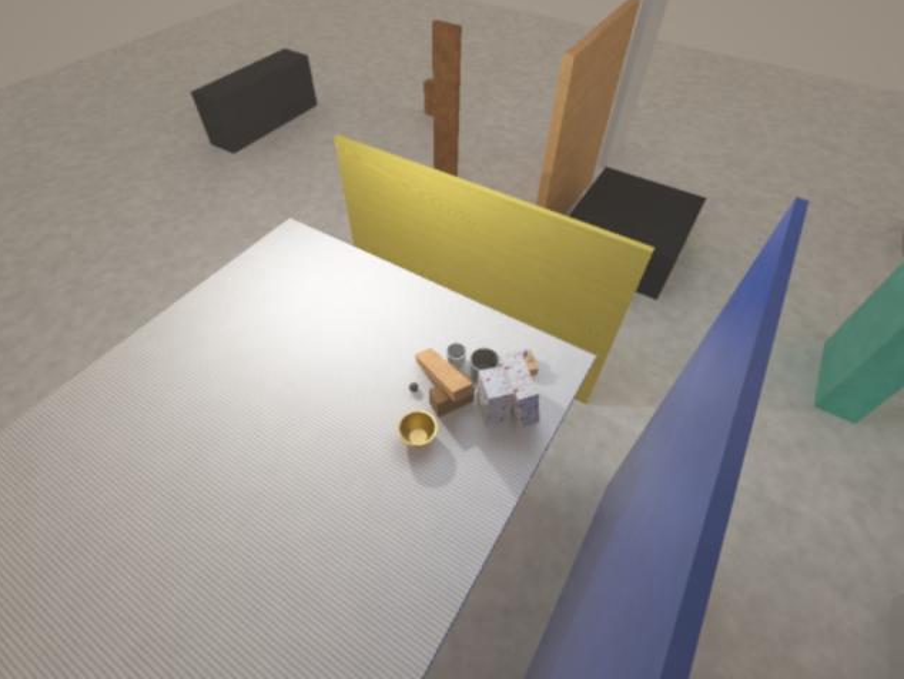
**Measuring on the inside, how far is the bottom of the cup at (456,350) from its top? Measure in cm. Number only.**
4.7

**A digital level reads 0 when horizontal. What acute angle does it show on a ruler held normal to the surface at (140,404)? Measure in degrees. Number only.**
90

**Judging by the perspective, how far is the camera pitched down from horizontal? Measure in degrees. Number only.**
51

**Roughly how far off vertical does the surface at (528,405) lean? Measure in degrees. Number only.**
0

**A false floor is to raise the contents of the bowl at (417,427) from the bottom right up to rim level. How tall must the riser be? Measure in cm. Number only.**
4.6

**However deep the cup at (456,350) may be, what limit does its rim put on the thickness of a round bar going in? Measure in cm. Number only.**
5.0

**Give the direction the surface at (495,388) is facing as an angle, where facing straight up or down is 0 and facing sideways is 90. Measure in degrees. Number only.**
2

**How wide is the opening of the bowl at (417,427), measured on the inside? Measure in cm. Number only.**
8.3

